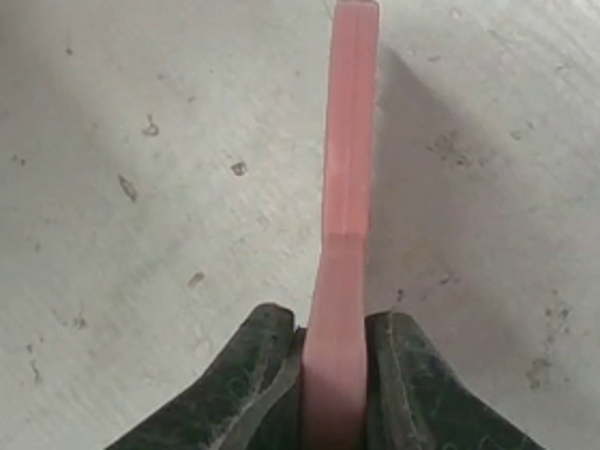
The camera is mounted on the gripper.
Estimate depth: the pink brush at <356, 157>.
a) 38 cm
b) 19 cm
b
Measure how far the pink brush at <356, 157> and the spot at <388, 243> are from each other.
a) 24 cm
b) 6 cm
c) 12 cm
c
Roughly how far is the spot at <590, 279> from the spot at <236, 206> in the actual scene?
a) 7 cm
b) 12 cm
b
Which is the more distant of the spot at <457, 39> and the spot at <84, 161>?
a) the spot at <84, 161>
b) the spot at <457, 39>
a
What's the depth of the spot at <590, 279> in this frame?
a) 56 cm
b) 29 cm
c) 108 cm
b
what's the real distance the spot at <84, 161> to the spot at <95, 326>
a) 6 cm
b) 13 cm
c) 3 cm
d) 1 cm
a
